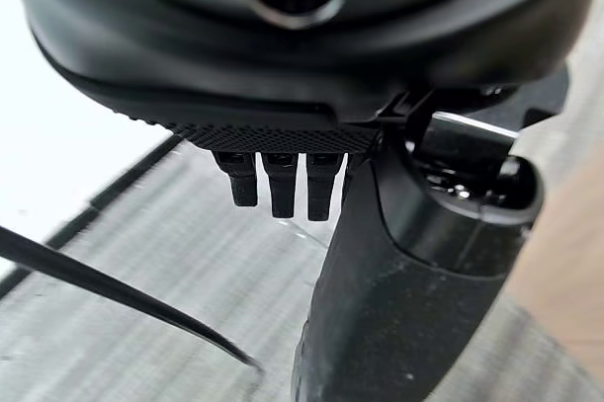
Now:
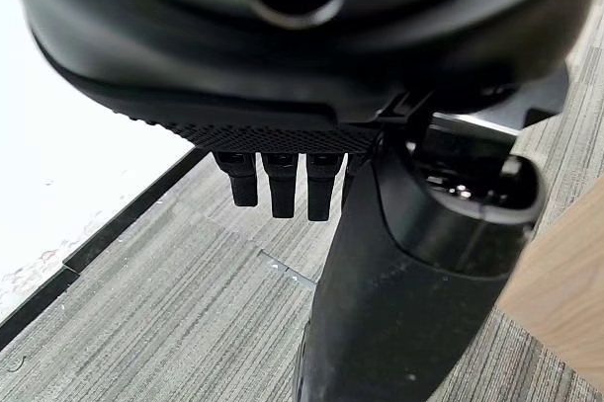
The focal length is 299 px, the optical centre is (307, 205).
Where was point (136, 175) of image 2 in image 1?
hidden
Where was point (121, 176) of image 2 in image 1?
hidden
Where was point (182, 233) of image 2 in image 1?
[196, 184]
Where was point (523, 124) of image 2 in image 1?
on the gripper
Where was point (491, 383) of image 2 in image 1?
hidden
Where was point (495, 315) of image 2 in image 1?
hidden
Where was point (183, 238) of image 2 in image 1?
[197, 189]
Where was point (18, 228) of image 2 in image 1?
[45, 166]
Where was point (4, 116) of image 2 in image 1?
[31, 55]
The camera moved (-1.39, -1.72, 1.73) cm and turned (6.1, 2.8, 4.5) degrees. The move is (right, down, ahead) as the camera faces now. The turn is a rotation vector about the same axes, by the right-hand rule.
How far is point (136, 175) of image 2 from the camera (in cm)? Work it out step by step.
In image 1: hidden, so can't triangulate
Depth by eye ≈ 75.3 cm
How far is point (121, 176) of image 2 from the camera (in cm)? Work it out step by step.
In image 1: hidden, so can't triangulate
Depth by eye ≈ 71.8 cm
